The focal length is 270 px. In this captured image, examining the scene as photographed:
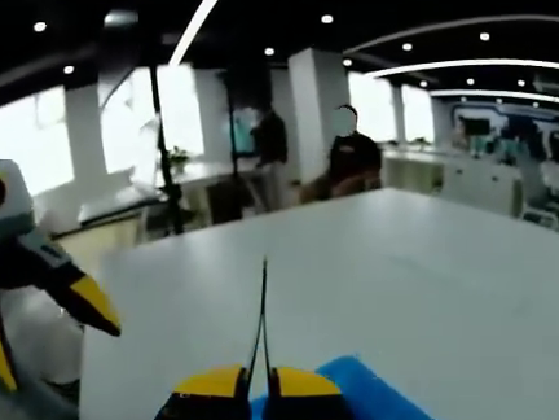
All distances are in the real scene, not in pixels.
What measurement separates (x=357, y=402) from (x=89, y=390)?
29.8 cm

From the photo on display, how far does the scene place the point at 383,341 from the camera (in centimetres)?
29.7

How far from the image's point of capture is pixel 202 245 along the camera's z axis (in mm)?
659

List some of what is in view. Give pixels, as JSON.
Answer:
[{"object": "tweezers", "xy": [264, 309]}]

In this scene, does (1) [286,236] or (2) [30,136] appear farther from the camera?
(2) [30,136]

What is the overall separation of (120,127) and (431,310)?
430.1 centimetres

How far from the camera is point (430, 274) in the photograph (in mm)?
440

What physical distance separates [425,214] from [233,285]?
641 mm

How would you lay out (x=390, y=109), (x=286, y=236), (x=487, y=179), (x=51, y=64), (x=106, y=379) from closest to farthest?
(x=106, y=379) < (x=286, y=236) < (x=487, y=179) < (x=51, y=64) < (x=390, y=109)

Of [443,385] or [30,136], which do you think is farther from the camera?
[30,136]

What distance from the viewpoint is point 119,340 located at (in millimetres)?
310

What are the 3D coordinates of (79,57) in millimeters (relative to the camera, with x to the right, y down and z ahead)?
(-2613, -2160, 2550)

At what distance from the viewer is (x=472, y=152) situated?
4.011m

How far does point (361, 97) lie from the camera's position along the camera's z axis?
475.0 cm

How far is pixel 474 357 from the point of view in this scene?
23.5cm

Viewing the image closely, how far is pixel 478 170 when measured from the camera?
6.541 ft

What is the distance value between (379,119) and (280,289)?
5366 millimetres

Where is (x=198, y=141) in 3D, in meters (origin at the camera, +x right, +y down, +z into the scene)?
(-1.241, -1.077, 4.061)
